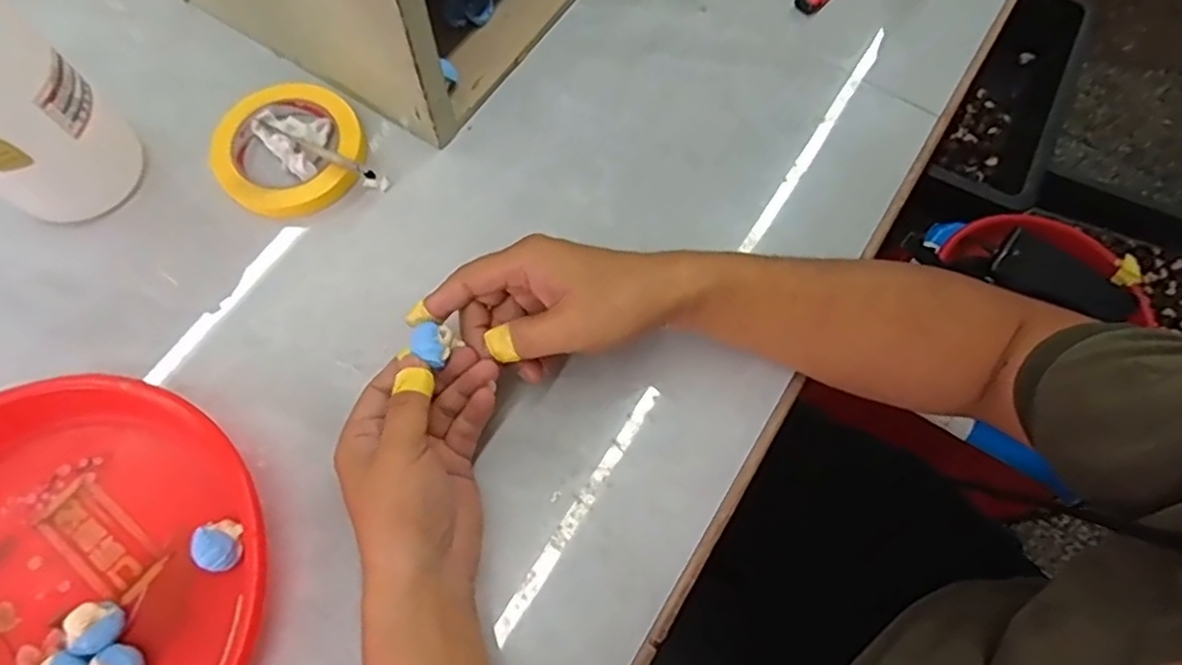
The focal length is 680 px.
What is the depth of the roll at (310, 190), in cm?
50.6
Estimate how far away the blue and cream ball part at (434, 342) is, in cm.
40.2
